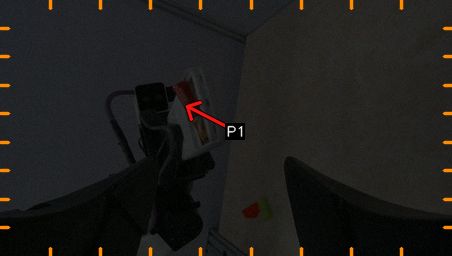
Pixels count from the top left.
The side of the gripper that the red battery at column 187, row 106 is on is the left.
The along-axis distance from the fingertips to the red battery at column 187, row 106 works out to 3.2 centimetres.
